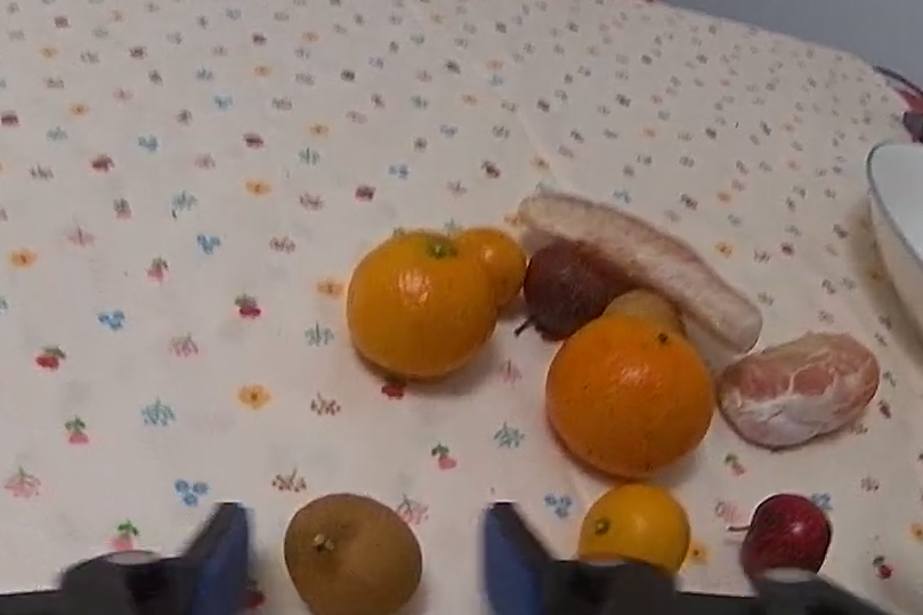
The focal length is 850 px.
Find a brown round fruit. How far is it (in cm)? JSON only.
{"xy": [350, 549], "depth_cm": 15.6}
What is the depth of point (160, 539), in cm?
17.4
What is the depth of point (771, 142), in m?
0.40
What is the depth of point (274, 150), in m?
0.29
